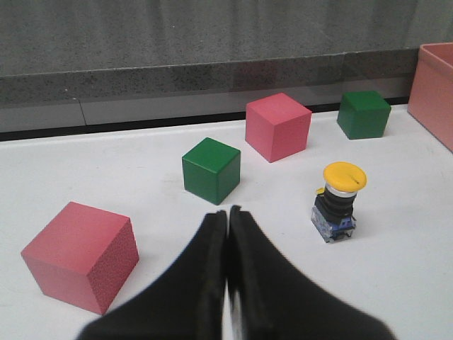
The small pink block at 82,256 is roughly 0.08 m across.
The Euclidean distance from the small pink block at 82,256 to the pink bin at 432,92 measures 0.48 m.
